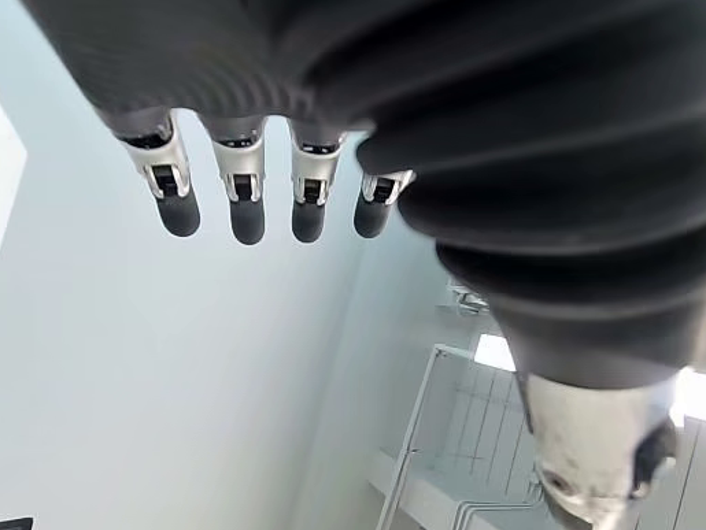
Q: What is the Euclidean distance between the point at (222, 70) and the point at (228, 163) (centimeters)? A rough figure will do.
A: 7cm.
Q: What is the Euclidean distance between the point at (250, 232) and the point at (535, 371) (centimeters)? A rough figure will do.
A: 12cm.
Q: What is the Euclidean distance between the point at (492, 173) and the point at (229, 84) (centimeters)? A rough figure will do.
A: 4cm.
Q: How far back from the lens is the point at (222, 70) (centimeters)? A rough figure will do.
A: 6cm.
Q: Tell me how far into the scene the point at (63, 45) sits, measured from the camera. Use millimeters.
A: 64mm.
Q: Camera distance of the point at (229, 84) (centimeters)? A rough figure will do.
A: 6cm.
